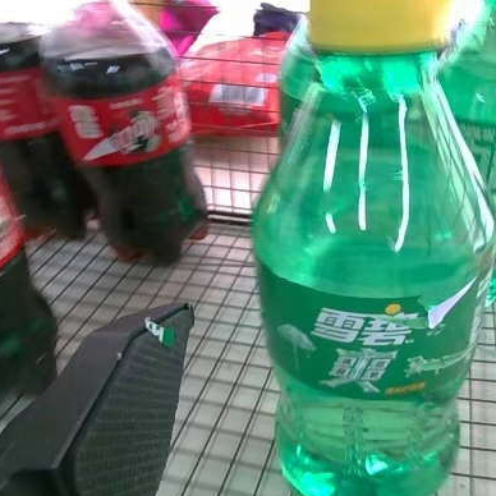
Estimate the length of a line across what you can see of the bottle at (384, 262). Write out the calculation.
Physical size ≈ 5.7 cm
Edges: (257, 262), (491, 262)
Size in pixels = 491 - 257 = 234 px
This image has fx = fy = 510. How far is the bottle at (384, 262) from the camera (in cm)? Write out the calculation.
Distance from the camera = focal length · physical size / size in pixels = 510 · 5.7 / 234 = 12.4 cm
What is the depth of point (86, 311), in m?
0.269
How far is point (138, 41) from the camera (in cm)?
23.2
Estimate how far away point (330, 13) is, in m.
0.091
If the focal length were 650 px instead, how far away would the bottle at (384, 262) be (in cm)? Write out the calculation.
Distance from the camera = focal length · physical size / size in pixels = 650 · 5.7 / 234 = 15.8 cm
